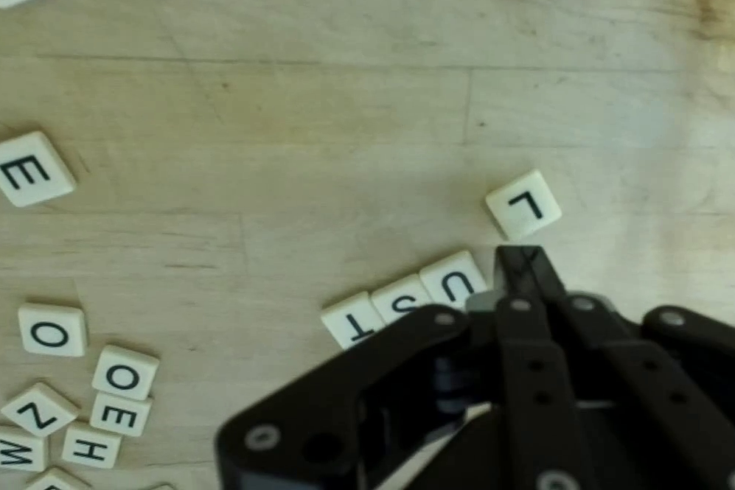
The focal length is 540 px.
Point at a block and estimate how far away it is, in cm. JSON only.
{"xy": [26, 168], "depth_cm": 15.3}
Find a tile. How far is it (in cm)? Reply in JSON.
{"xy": [52, 326], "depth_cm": 17.9}
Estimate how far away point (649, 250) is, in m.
0.187
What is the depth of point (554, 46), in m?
0.152
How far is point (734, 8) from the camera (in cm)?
15.0
